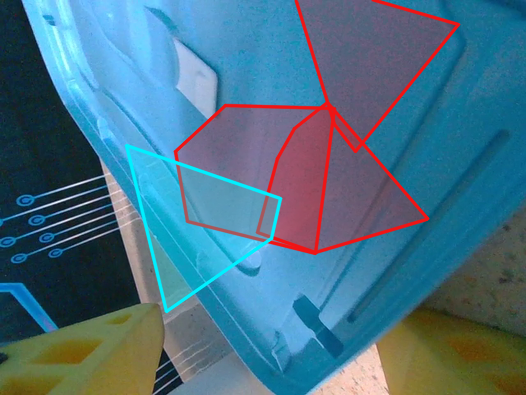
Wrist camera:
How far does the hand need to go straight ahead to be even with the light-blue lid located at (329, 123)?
16 mm

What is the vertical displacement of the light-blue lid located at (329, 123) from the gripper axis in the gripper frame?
53 mm up

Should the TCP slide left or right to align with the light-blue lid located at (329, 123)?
right

